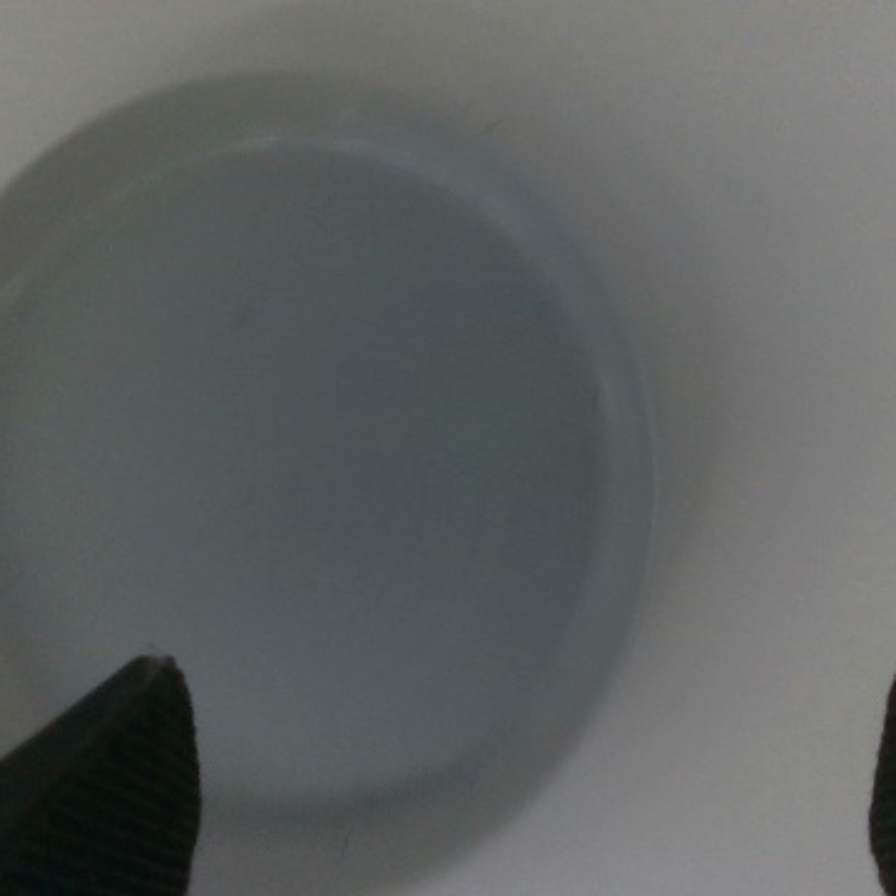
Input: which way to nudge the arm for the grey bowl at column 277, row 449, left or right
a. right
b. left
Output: b.
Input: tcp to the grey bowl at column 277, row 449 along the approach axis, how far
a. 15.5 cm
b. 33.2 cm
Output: a.
